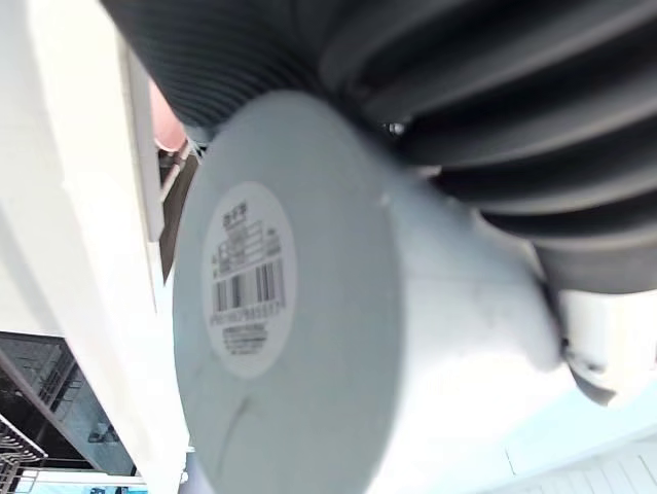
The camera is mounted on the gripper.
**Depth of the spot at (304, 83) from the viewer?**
~6.3 cm.

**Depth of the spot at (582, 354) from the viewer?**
~6.6 cm.

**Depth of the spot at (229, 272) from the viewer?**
~7.7 cm.

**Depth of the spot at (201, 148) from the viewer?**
~9.5 cm.

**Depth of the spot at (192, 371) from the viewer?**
~8.7 cm.

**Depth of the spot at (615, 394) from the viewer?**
~6.9 cm.

